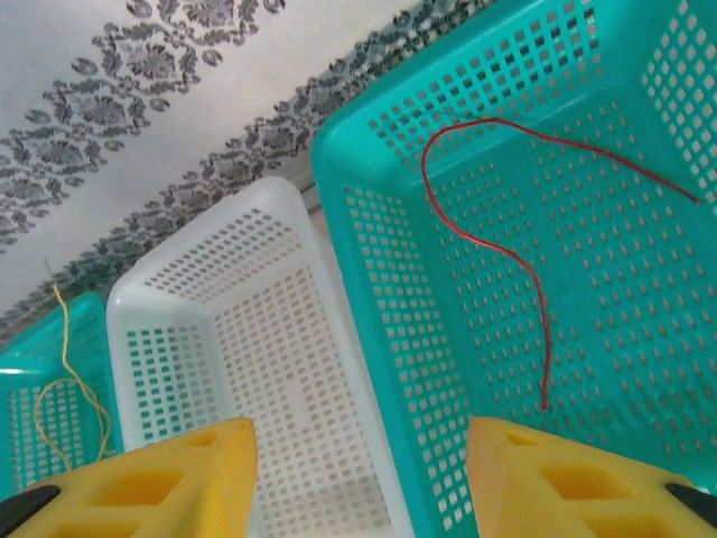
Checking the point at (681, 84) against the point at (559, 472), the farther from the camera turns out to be the point at (681, 84).
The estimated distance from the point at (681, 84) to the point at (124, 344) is 0.509 metres.
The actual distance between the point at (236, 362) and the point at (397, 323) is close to 0.241 metres.
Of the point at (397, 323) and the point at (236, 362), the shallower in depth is the point at (397, 323).
